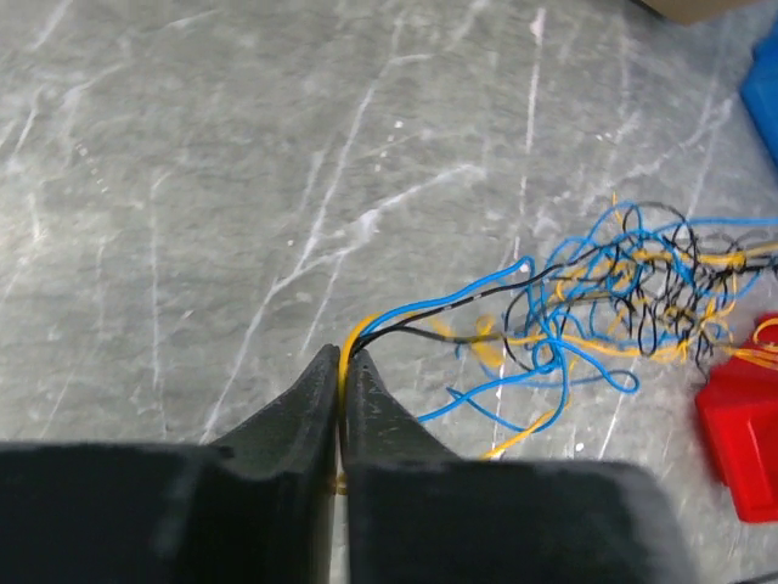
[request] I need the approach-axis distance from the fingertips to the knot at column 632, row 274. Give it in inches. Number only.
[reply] 7.4
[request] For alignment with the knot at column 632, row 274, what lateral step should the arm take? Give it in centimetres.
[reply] right: 20.8
